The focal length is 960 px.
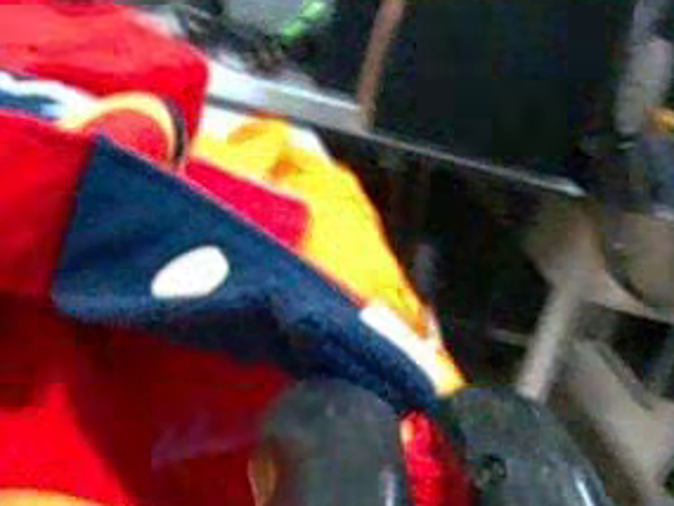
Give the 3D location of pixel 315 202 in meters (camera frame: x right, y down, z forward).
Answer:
(-0.017, -0.038, 0.740)

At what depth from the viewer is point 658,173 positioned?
0.992 meters

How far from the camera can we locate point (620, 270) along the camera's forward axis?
104.5cm

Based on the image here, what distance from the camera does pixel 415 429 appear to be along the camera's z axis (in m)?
0.096

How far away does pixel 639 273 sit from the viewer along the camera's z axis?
1024mm

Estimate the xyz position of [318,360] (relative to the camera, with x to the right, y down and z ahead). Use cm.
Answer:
(-0.2, 1.2, 10.2)

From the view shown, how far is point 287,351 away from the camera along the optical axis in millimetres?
111

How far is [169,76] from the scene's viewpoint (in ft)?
1.430

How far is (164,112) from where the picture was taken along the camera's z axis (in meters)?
0.389

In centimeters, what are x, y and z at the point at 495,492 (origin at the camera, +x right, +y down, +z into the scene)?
(1.2, 1.9, 7.3)

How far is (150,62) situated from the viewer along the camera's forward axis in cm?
44.5

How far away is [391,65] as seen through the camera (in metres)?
1.208
